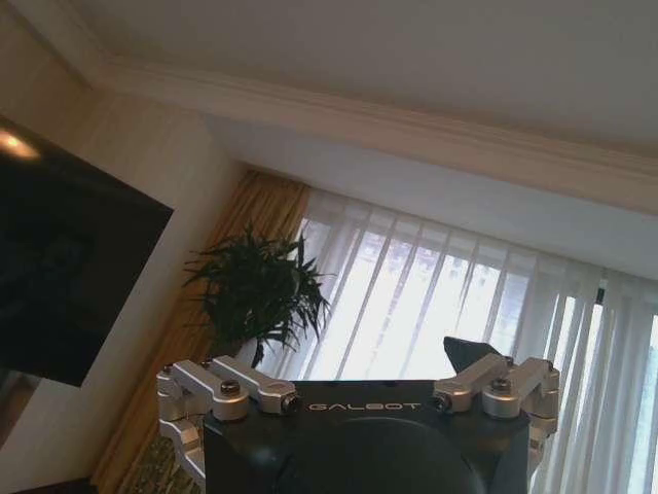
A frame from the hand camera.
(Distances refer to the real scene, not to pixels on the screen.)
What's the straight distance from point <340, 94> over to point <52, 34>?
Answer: ~1.59 metres
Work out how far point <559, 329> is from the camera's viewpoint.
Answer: ~2.39 metres
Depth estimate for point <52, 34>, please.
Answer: ~2.16 metres
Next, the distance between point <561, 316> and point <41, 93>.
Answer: ~3.31 metres
